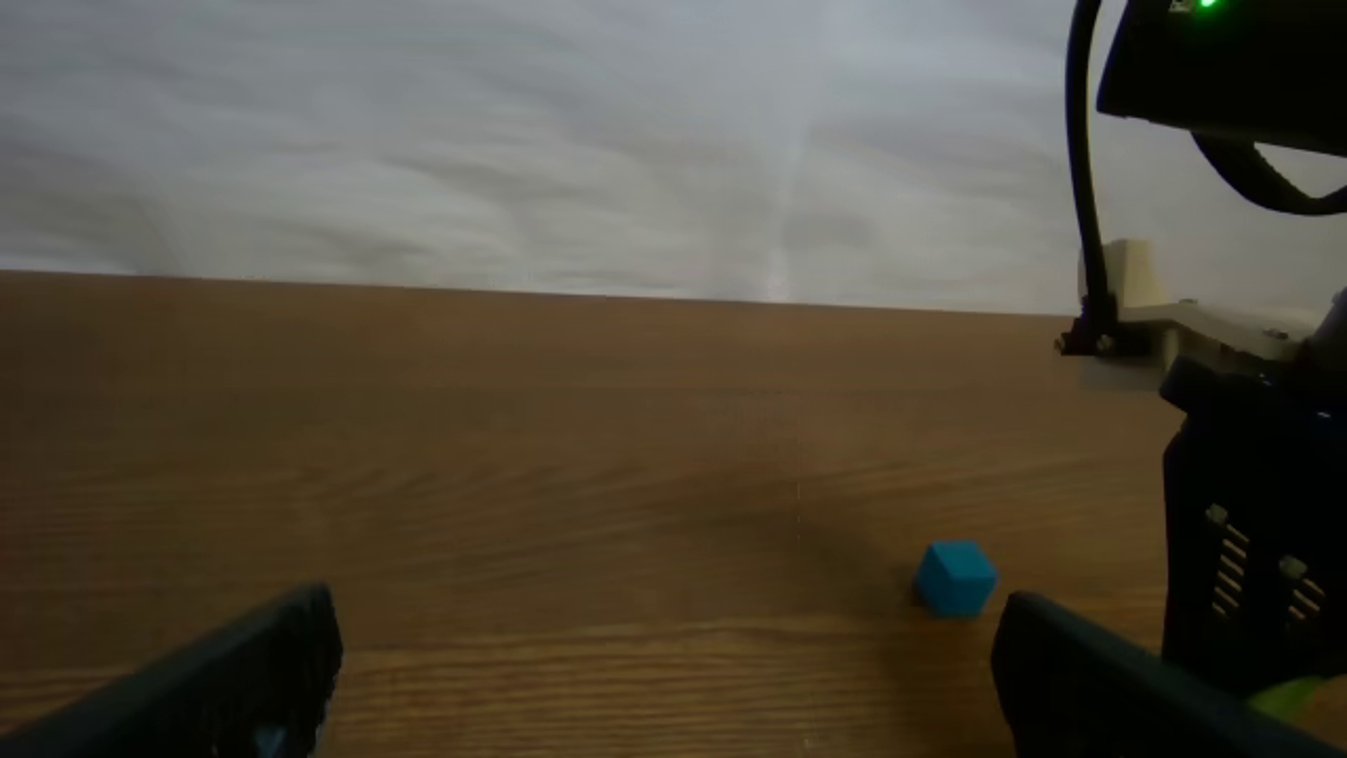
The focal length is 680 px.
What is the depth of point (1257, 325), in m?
0.211
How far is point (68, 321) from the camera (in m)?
0.490
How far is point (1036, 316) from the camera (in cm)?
75.0
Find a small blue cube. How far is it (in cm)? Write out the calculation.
Position in the image: (956, 575)
Edges: (956, 542), (956, 615)
Apparent size = 615 - 542 = 73 px
Actual size: about 3.7 cm
Distance = focal length * actual size / apparent size = 680 * 3.7 / 73 = 34.5 cm
